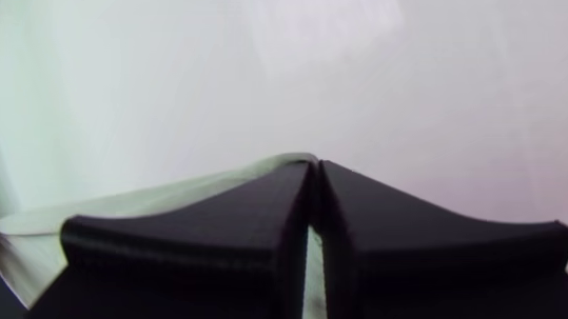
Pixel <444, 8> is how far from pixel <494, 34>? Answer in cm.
Roughly 6.5 cm

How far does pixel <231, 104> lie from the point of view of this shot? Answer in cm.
Roughly 48.3 cm

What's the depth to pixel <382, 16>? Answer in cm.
Roughly 37.0 cm

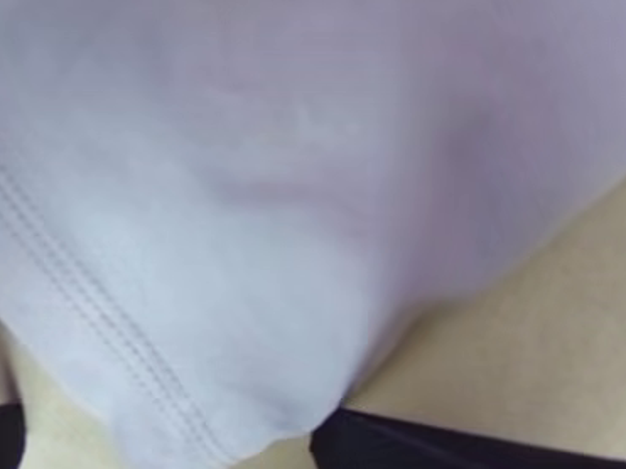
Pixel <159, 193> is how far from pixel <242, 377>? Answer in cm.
Roughly 3.9 cm

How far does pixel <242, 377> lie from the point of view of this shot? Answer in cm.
Roughly 10.8 cm

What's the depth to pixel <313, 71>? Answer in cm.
Roughly 9.5 cm

